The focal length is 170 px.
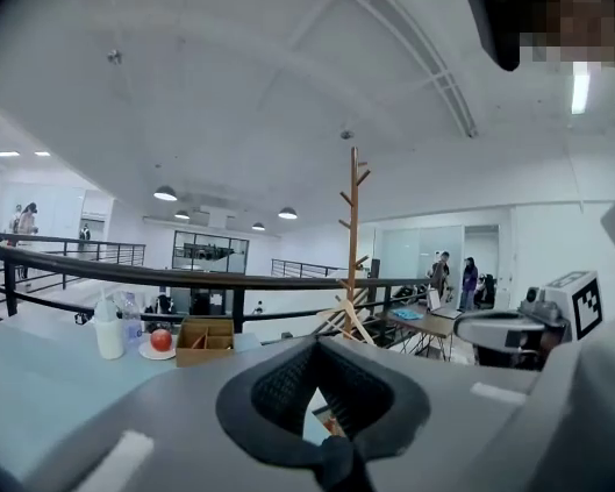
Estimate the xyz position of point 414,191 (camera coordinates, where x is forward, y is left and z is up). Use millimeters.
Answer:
(3151, -2168, 1136)

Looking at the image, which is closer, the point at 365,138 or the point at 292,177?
the point at 365,138

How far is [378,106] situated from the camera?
222.7cm

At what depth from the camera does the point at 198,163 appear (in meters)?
3.917

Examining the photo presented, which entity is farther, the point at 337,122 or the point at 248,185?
the point at 248,185

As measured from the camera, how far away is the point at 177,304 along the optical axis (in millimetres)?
6040

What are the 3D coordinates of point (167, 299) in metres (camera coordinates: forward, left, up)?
(5.906, 5.651, -2.108)

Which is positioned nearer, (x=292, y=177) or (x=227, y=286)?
(x=227, y=286)

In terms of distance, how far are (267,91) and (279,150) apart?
1504mm

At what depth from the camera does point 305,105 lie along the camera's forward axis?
253.3 centimetres

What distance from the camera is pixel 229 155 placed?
3839 millimetres

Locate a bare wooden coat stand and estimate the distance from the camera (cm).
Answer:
[355, 250], 79.3 cm

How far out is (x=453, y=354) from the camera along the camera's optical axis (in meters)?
1.459

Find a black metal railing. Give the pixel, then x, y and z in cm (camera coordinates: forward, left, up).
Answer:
(179,276), at (74.6, 62.2, -14.2)

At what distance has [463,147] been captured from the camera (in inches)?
89.72

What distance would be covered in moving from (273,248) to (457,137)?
645.1 centimetres

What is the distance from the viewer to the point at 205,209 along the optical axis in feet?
18.831

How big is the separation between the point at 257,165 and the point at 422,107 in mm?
3820

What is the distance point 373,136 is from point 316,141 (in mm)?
1170
